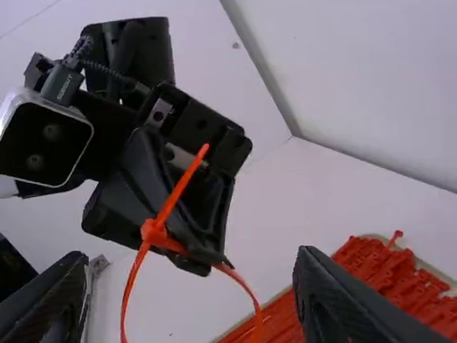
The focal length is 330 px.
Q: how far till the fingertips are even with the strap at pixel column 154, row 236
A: 2.7 centimetres
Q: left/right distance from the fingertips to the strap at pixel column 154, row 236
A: left 1.4 centimetres
